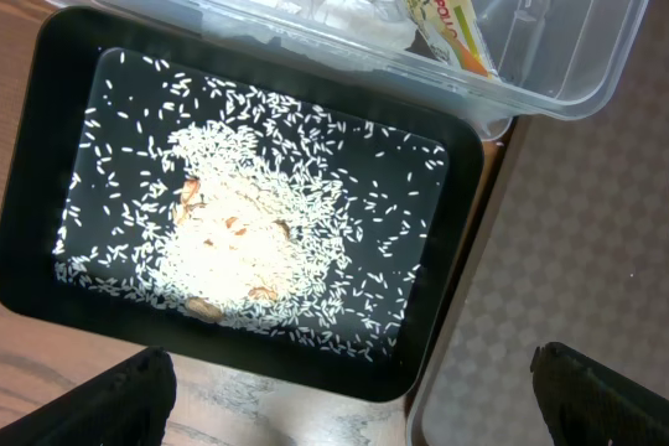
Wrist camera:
The approach depth from the fingertips to the black tray at [26, 186] is about 16 cm.
